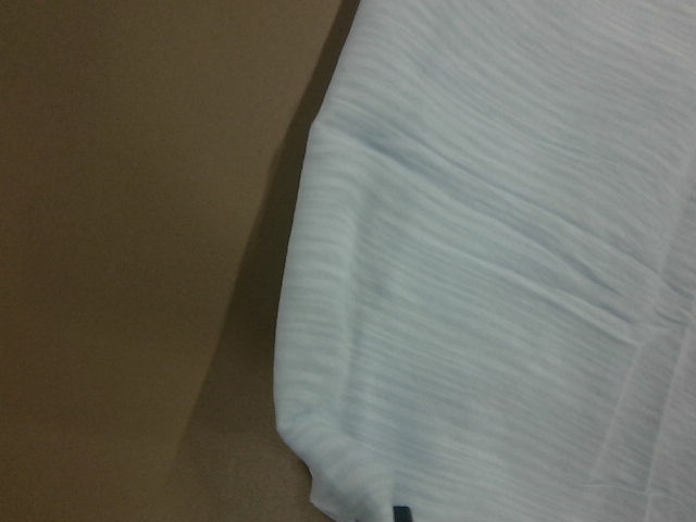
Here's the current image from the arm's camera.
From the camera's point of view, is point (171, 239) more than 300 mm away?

no

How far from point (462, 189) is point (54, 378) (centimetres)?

It comes to 16 cm.

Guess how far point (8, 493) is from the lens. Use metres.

0.16 m or so.

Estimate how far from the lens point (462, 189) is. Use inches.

Around 8 in.

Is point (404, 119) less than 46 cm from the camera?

yes

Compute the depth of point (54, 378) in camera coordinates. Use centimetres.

Around 16 cm.

